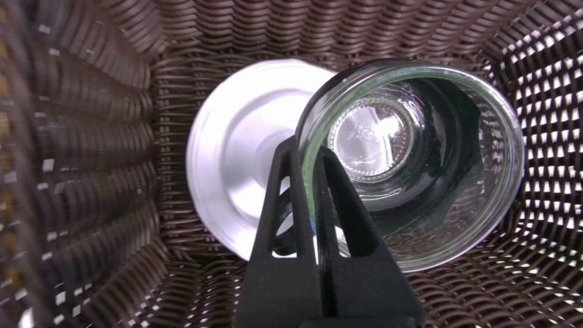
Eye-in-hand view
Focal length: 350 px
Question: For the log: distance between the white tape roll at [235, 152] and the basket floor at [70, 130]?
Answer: 7.6 cm

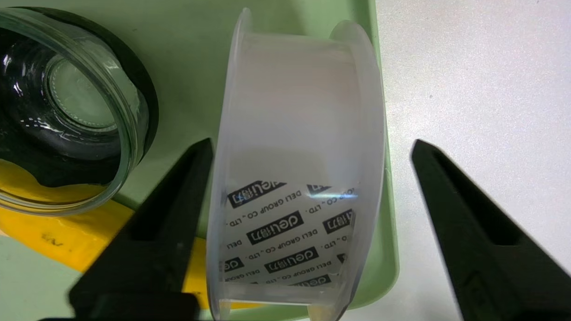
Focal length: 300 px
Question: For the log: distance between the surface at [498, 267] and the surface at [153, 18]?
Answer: 15.6 cm

